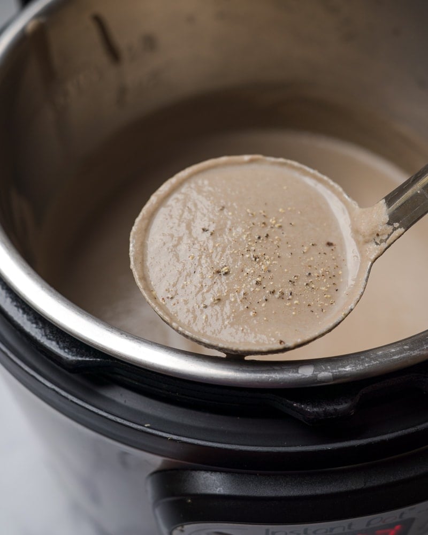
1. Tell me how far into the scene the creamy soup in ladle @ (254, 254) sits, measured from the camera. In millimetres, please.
Approximately 336 millimetres
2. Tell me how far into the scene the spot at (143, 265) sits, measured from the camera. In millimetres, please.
Approximately 338 millimetres
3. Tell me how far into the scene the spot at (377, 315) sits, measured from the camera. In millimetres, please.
Approximately 418 millimetres
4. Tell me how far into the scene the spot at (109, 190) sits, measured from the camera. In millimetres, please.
Approximately 472 millimetres
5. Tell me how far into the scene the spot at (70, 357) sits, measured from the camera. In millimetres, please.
Approximately 310 millimetres
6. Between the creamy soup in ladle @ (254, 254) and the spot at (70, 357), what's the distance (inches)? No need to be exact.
Approximately 3 inches
